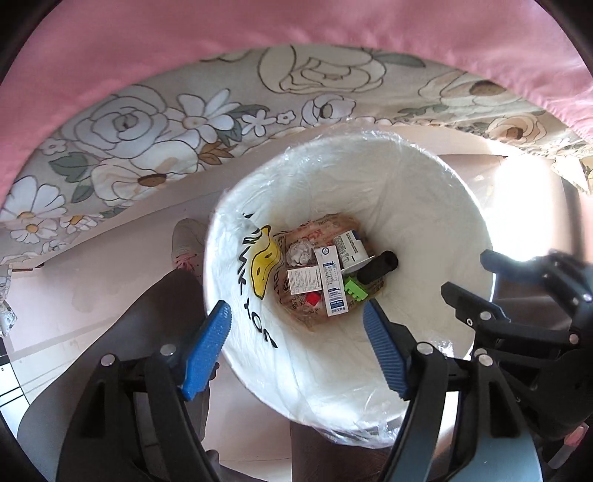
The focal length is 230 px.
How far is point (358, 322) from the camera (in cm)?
35.3
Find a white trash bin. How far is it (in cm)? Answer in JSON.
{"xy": [426, 207], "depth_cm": 21.5}
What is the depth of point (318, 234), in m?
0.40
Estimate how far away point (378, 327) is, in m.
0.09
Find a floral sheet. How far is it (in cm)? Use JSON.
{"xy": [148, 141], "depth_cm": 10.5}
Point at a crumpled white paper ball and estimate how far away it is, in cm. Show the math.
Pixel: (299, 252)
Edge pixels: (300, 240), (300, 266)
Size in the image = 266 - 240 = 26 px
Physical size ≈ 4.4 cm
Distance from the camera = focal length * physical size / size in the image = 230 * 4.4 / 26 = 38.9 cm
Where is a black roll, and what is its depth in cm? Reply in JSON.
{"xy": [377, 266], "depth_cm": 35.7}
